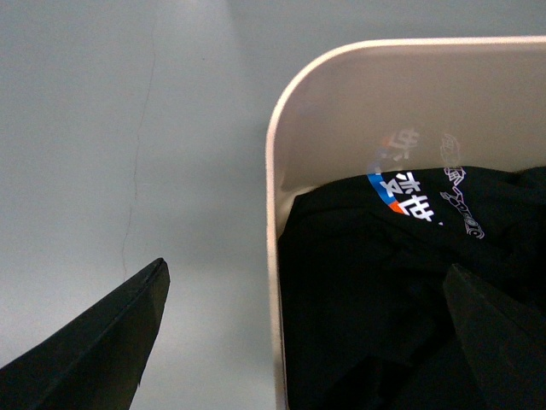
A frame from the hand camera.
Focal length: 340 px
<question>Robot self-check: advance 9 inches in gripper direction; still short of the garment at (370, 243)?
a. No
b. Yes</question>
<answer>a. No</answer>
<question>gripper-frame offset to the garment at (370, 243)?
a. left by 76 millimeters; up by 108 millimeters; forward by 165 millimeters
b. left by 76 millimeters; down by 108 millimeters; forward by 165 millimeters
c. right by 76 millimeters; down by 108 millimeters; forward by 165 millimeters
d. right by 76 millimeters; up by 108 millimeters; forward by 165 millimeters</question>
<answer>c. right by 76 millimeters; down by 108 millimeters; forward by 165 millimeters</answer>
